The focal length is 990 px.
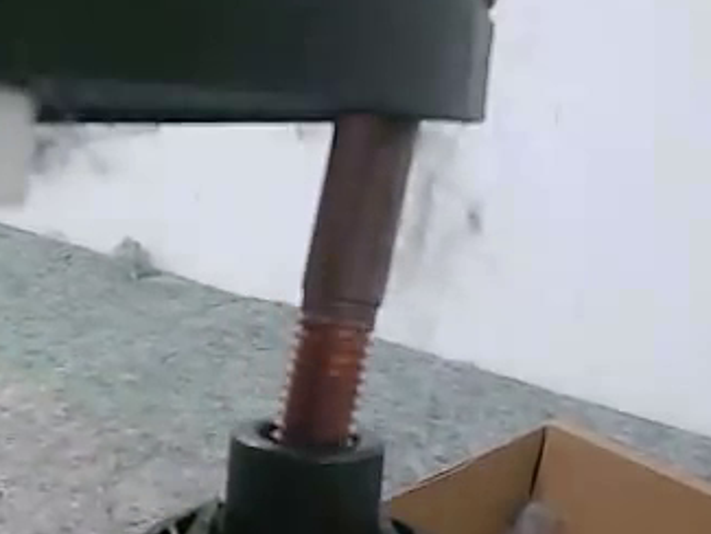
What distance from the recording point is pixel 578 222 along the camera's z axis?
471mm

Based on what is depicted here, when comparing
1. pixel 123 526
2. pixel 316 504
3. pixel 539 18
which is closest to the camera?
pixel 316 504

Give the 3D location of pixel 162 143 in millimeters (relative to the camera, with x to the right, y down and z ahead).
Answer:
(-112, -72, 578)

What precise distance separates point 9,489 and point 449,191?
0.844 ft

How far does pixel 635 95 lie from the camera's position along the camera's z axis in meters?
0.448

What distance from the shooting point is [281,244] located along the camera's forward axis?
21.80 inches

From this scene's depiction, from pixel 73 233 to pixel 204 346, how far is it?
0.182 metres

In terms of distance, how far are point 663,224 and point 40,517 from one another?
0.294 m

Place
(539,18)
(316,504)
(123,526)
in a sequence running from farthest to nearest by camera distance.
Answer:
(539,18) > (123,526) > (316,504)

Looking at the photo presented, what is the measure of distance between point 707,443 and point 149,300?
0.300m

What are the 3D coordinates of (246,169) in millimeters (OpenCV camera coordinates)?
(-61, -54, 554)

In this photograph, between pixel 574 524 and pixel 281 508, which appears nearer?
pixel 281 508

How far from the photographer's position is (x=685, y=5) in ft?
1.412

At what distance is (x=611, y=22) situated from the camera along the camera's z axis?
1.464ft

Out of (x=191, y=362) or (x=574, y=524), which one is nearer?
(x=574, y=524)

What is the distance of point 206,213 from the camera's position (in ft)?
1.882

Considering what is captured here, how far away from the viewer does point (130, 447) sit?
0.385 m

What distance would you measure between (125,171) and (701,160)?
12.93 inches

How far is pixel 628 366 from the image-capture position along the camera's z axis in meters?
0.473

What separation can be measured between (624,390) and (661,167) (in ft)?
0.353

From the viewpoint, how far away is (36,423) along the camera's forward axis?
1.297ft

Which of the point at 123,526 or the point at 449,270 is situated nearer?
the point at 123,526

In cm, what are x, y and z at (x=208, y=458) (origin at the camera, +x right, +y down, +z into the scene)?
(-5.7, 7.5, 38.3)
